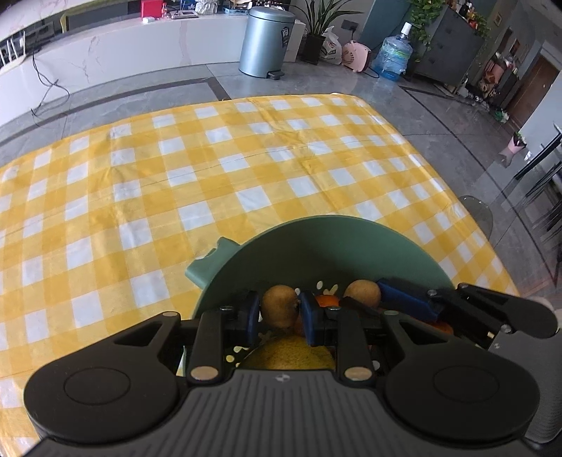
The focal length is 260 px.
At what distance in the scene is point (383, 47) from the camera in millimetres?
1698

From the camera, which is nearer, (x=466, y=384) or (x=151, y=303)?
(x=466, y=384)

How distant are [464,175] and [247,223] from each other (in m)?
1.617

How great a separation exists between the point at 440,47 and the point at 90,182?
294.3 cm

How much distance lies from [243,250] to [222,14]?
163.1 cm

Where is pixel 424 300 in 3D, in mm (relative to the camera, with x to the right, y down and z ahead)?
(95, 44, 153)

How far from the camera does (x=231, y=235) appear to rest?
0.799ft

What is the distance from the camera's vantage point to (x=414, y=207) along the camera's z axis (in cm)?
33.0

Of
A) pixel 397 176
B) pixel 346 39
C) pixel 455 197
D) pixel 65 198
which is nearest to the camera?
pixel 65 198

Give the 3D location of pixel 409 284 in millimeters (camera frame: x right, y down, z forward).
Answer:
(101, 39, 187)

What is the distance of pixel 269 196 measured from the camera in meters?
0.279

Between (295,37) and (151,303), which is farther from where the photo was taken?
(295,37)

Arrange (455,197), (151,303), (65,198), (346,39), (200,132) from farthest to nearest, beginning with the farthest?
(346,39), (455,197), (200,132), (65,198), (151,303)

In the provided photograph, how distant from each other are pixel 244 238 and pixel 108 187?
163 mm

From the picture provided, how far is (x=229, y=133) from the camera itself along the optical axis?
12.60 inches

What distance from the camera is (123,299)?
0.186 m

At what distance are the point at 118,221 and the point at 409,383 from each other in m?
0.260

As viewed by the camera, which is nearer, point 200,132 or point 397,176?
point 200,132

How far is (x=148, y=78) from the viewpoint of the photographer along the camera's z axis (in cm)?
109.2

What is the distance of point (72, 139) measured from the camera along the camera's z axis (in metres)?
0.259

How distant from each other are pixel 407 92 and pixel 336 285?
2.330 metres

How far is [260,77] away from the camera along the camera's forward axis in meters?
1.284

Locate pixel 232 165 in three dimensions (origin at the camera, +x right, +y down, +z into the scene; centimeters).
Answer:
(-5.7, -8.0, 29.2)
